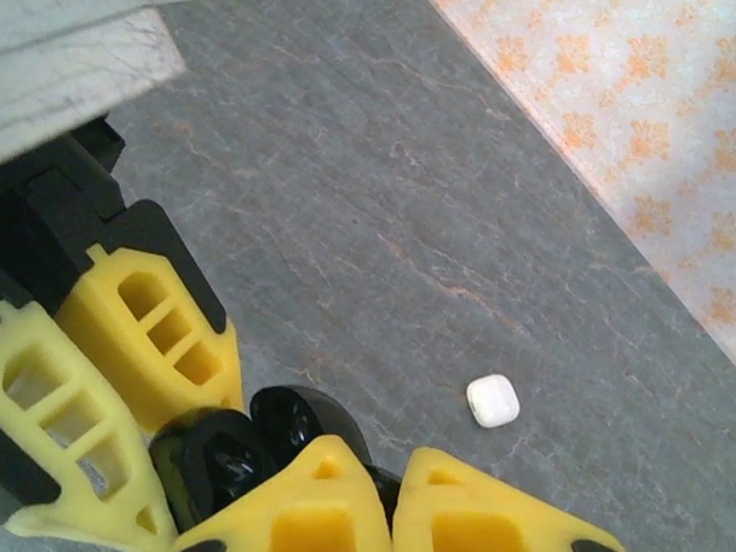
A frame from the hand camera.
Prompt: Let me know the depth of the small white case at [492, 400]. Roughly is fine.
Response: It's about 50 centimetres away.

Prompt: Quick one: how much further out is the spot at [354, 431] than the spot at [30, 502]? Roughly is fine.
Response: It's 3 centimetres deeper.

Prompt: The spot at [47, 402] is how far from the camera? Roughly is fine.
Response: It's 11 centimetres away.

Prompt: If you measured straight from the small white case at [492, 400] to the spot at [358, 246] with a ruler, what would you get? Roughly is fine.
Response: It's about 20 centimetres.

